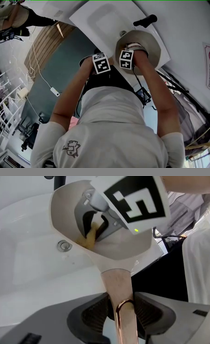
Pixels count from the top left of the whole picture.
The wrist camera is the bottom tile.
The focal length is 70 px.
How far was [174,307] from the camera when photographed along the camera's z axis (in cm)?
2.6

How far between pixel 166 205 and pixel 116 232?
0.655ft

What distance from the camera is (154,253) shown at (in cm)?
22.5

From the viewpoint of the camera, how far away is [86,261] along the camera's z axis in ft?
0.861

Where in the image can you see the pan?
(67, 208)

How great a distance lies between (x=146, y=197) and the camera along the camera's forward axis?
0.192 ft

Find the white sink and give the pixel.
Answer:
(15, 259)

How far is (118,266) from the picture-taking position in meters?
0.115

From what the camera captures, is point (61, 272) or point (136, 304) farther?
point (61, 272)

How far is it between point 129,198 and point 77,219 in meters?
0.116

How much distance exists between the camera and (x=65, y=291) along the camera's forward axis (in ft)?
0.693

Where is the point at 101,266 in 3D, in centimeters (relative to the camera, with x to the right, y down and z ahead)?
(-0.5, 1.0, 10.8)

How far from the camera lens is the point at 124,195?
70 mm

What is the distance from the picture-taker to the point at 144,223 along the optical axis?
8.9 centimetres

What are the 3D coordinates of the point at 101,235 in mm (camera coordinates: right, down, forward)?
(-10, -59, 164)

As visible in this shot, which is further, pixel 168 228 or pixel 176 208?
pixel 168 228

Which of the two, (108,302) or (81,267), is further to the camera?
(81,267)

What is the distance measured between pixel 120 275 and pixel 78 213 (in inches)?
5.90

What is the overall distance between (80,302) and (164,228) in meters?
0.761
